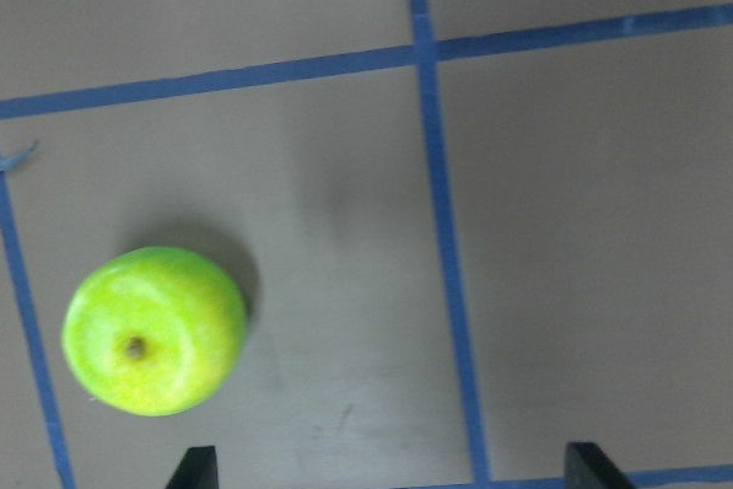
Per the wrist feed, pointing the jaws at the bright lime-green apple near <152, 333> needs a move up.
The approach-axis offset between the TCP and the bright lime-green apple near <152, 333> is 10 centimeters.
From the hand's current position, the bright lime-green apple near <152, 333> is to the left.
